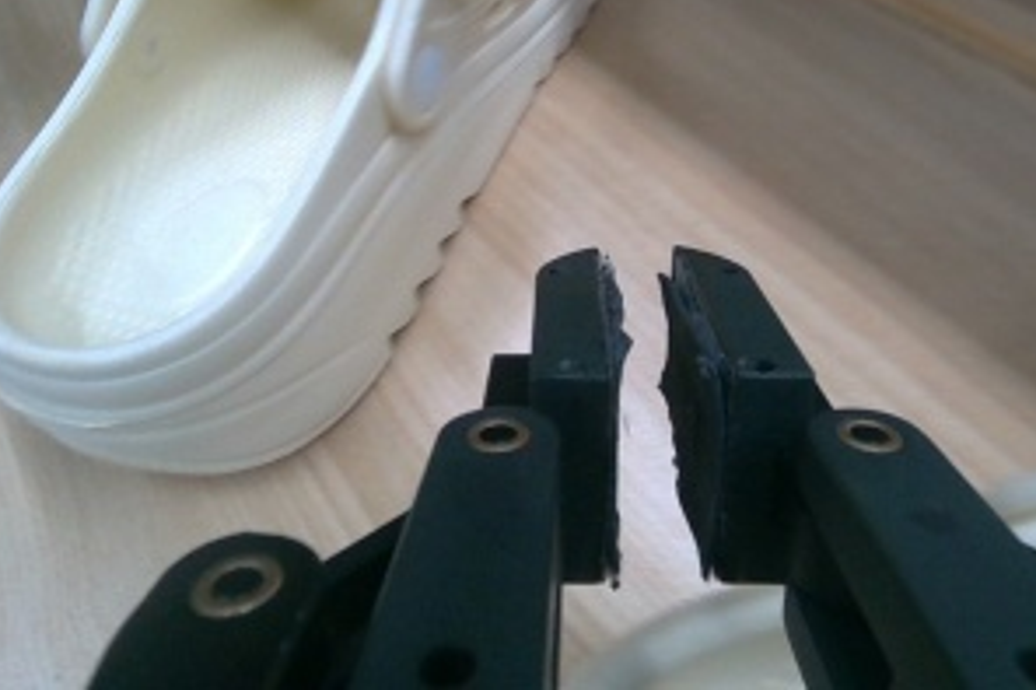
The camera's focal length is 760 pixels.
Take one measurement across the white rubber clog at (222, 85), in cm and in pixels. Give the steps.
True span: about 11.3 cm
Edges: (89, 8), (455, 220)
Apparent span = sqrt((455 - 89)^2 + (220 - 8)^2) = 423 px
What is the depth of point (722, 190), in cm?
22.5
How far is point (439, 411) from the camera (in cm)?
18.7
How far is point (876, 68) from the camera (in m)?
0.255
